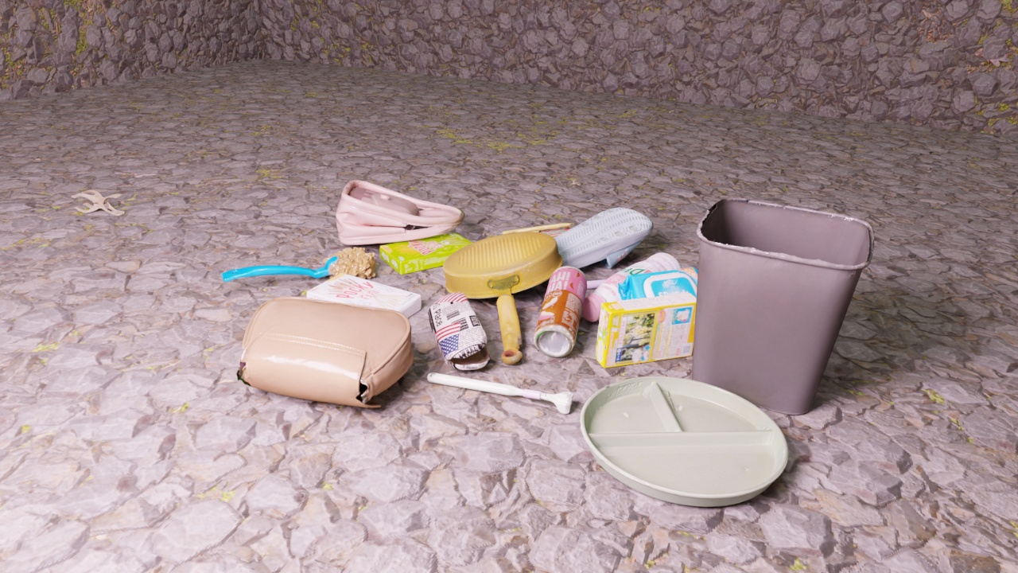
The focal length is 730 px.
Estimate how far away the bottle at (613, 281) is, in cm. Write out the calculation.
Edges: (582, 315), (674, 257)
True size ≈ 17.1 cm
Size in pixels = √((674 - 582)² + (315 - 257)²) = 109 px
Depth = focal length × true size / size in pixels = 730 × 17.1 / 109 = 114.5 cm
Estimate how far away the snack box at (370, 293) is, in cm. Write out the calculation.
Edges: (311, 288), (420, 308)
True size ≈ 16.9 cm
Size in pixels = √((420 - 311)² + (308 - 288)²) = 111 px
Depth = focal length × true size / size in pixels = 730 × 16.9 / 111 = 111.1 cm
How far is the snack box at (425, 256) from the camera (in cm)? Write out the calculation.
Edges: (381, 258), (471, 242)
True size ≈ 16.4 cm
Size in pixels = √((471 - 381)² + (258 - 242)²) = 91 px
Depth = focal length × true size / size in pixels = 730 × 16.4 / 91 = 131.6 cm
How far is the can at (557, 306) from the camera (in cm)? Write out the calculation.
Edges: (571, 266), (549, 356)
True size ≈ 13.2 cm
Size in pixels = √((571 - 549)² + (356 - 266)²) = 93 px
Depth = focal length × true size / size in pixels = 730 × 13.2 / 93 = 103.6 cm
